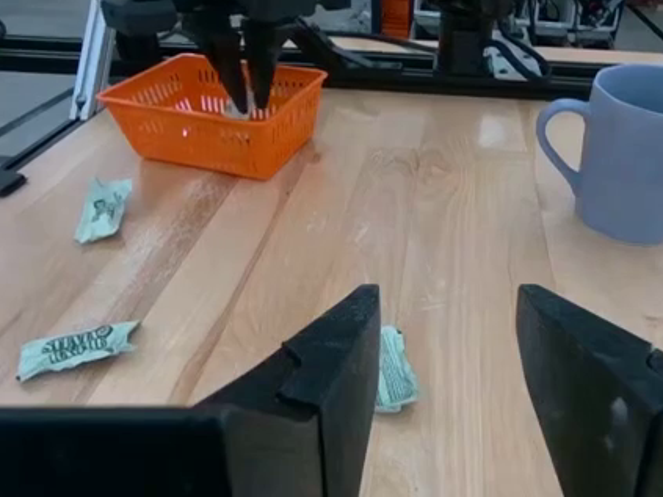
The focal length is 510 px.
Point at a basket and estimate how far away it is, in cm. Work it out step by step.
Pixel: (215, 137)
Endpoints: (103, 102), (312, 127)
Size in the image = sqrt((312 - 103)^2 + (127 - 102)^2) = 210 px
Physical size ≈ 16.0 cm
Distance from the camera = focal length * physical size / size in the image = 510 * 16.0 / 210 = 38.9 cm
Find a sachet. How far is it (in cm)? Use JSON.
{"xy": [392, 369], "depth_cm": 25.5}
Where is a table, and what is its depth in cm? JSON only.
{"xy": [450, 355], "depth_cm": 26.7}
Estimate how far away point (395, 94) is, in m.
0.546
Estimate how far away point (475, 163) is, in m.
0.427
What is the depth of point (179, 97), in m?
0.464
